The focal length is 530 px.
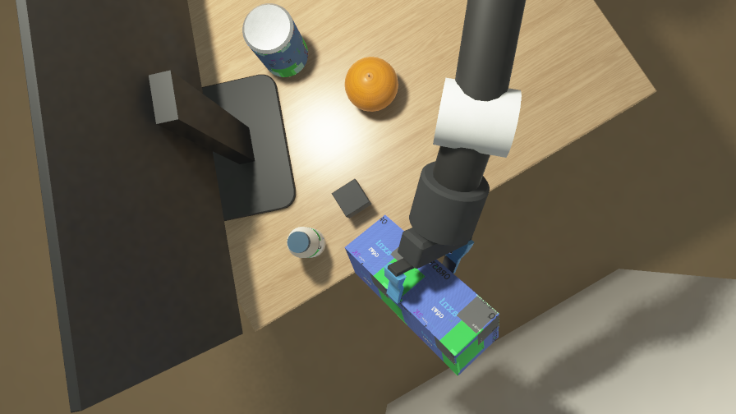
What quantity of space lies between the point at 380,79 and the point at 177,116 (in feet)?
1.013

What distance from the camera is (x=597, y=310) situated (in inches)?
46.82

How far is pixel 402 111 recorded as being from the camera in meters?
0.830

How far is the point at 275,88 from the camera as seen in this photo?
2.764 ft

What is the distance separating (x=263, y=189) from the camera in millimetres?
831

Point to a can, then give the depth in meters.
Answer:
(275,39), 0.743 meters

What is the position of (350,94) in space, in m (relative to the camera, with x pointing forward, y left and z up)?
(0.784, 0.026, 0.166)

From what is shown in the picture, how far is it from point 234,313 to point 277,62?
365mm

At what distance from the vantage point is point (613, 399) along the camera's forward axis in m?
0.751

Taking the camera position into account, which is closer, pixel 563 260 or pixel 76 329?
pixel 76 329

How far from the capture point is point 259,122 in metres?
0.840

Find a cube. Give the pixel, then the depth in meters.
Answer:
[351, 198], 0.784 meters

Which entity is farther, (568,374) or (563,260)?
(563,260)

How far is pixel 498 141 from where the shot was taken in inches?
18.99

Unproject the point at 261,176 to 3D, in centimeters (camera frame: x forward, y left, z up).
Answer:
(83.3, 16.7, 4.8)

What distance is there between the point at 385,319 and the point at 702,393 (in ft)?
3.036

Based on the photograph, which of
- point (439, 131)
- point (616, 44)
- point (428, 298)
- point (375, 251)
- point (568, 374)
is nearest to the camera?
point (439, 131)

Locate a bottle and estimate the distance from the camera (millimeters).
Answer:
(305, 242), 731 millimeters

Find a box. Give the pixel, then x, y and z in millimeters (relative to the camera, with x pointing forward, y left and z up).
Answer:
(427, 298), at (607, -68, -105)

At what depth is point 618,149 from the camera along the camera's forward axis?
146.7 cm

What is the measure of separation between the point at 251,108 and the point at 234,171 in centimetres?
10.3
